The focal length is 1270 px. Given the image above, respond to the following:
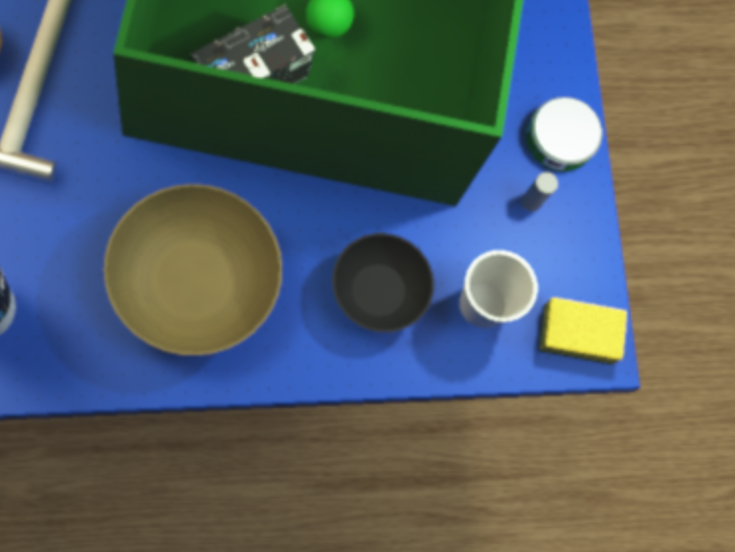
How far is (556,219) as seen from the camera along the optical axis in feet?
4.958

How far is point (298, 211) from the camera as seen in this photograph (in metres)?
1.467

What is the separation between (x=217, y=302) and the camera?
55.91 inches

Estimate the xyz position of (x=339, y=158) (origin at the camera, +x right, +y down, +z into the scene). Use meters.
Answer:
(-0.031, -0.131, 1.415)

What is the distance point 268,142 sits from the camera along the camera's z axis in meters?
1.406

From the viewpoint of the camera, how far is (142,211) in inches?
55.10

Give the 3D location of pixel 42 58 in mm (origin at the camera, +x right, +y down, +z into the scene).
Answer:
(-377, -252, 1447)

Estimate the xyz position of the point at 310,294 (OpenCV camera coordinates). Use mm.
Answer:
(-66, 21, 1443)

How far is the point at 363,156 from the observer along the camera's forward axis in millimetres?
1398

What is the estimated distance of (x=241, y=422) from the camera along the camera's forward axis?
222.8 centimetres

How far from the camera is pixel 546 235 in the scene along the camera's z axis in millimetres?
1504

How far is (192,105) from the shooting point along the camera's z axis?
134.2cm
